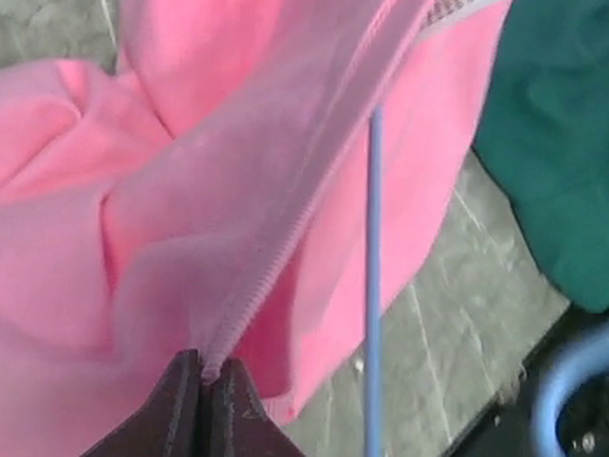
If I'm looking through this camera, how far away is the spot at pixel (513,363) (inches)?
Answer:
16.1
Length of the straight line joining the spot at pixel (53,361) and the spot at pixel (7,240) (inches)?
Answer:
1.9
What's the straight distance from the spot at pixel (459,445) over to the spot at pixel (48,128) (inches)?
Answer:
10.9
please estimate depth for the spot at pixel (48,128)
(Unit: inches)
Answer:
10.1
